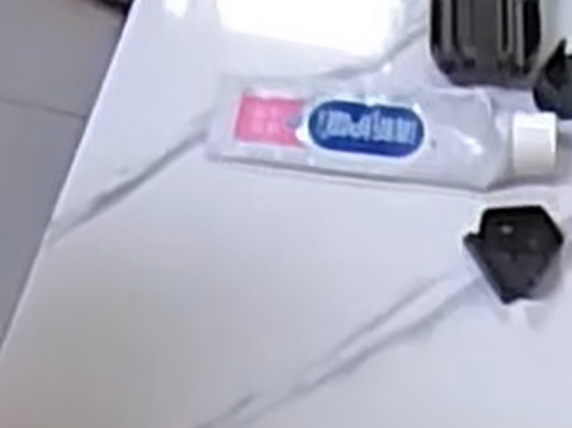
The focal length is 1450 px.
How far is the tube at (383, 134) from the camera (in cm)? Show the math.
Endpoints: (213, 116), (559, 149)
Physical span ≈ 15.8 cm
Span in the image = √((559 − 213)² + (149 − 116)²) = 348 px
Distance from the camera = focal length × physical span / span in the image = 1450 × 15.8 / 348 = 65.8 cm
